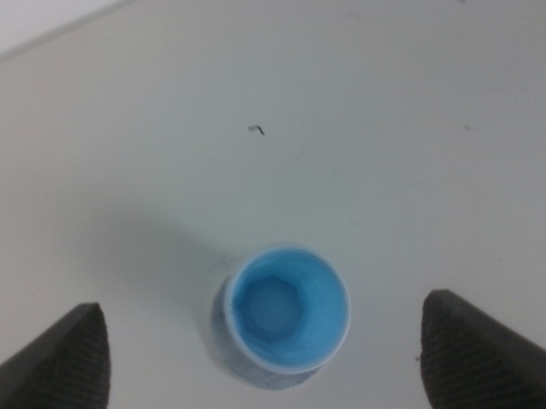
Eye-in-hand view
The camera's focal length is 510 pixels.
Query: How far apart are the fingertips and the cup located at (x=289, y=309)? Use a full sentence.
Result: The straight-line distance between the gripper tips and the cup located at (x=289, y=309) is 26.0 cm.
